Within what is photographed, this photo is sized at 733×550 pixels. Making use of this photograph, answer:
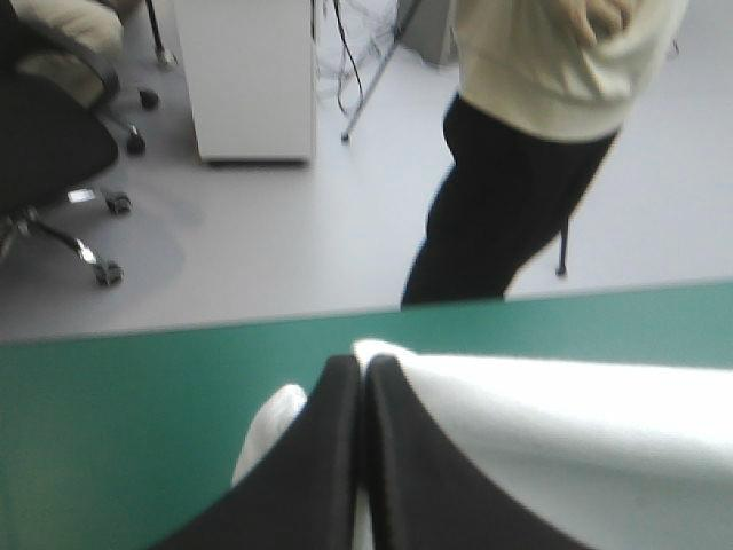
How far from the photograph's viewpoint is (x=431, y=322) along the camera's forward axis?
55.2cm

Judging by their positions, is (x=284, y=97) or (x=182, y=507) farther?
(x=284, y=97)

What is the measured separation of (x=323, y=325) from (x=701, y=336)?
372mm

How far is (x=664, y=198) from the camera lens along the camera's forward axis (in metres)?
1.93

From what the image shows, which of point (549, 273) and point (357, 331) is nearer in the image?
point (357, 331)

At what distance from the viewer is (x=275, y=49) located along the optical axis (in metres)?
1.70

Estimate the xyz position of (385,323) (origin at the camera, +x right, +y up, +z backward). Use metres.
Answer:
(0.023, -0.075, -0.548)

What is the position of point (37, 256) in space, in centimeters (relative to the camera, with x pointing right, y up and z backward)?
(-92.7, -2.7, -163.4)

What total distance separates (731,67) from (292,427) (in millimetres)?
3193

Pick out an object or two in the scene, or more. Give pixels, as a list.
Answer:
- T-shirt (573, 446)

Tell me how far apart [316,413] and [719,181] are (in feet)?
7.62

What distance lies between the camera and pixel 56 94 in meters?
1.40

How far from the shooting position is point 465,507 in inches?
2.62

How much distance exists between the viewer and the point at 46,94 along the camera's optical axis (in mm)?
1384

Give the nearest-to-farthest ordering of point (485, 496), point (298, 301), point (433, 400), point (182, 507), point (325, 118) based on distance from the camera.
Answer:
1. point (485, 496)
2. point (433, 400)
3. point (182, 507)
4. point (298, 301)
5. point (325, 118)

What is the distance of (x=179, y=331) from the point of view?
525mm

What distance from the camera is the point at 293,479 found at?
0.07m

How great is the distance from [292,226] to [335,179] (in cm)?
27.6
